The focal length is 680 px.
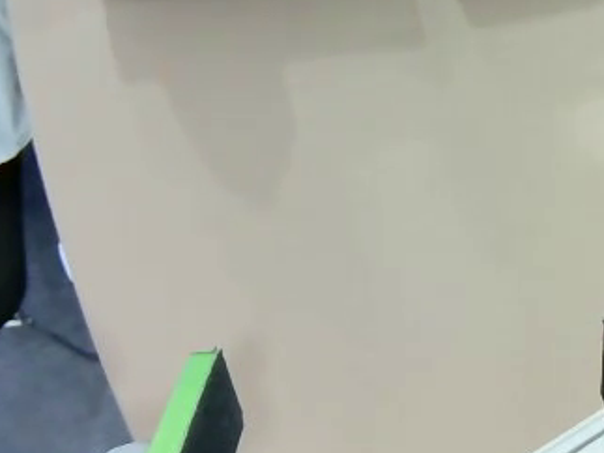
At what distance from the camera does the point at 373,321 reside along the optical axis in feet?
1.435

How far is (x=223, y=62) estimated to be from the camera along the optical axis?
439 millimetres

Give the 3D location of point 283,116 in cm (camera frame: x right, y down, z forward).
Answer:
(-1.3, -7.1, 44.3)

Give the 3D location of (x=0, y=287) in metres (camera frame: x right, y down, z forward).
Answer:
(-0.424, 0.091, 0.892)

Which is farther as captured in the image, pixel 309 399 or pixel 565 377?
pixel 565 377

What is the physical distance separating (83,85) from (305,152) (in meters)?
0.152

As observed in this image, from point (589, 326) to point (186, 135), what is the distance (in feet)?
1.050

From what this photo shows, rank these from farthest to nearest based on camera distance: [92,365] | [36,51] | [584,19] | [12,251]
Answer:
1. [92,365]
2. [12,251]
3. [584,19]
4. [36,51]

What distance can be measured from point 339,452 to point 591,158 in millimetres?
293

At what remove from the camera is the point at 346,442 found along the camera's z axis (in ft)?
1.383

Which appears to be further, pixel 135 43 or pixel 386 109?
pixel 386 109

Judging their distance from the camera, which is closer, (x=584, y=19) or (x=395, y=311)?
(x=395, y=311)

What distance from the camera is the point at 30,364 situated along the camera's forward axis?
125.5 cm

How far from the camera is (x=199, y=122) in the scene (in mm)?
430

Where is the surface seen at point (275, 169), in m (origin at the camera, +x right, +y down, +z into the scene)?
(-0.017, -0.036, 0.438)

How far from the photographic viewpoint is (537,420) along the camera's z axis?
45.2cm

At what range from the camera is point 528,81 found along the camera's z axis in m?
0.491

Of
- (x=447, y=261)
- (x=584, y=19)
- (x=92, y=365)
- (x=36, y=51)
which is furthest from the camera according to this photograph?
(x=92, y=365)

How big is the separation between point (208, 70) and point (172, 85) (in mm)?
26

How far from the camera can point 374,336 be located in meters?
0.436

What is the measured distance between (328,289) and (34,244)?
1.017m

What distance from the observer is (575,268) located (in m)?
0.476

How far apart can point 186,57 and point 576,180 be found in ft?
0.991
